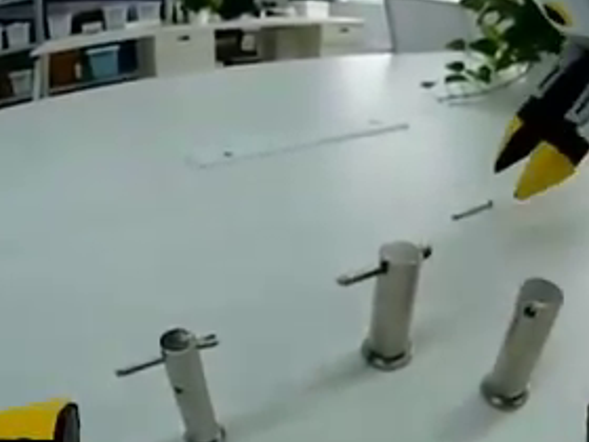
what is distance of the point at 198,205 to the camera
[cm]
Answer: approx. 38.1 cm
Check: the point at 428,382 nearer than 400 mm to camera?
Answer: yes
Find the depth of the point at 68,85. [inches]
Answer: approx. 163.5 in
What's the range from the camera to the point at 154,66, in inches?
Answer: approx. 105.2 in
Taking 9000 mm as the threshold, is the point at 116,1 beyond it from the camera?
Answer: no
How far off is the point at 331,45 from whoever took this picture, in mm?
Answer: approx. 3136 mm
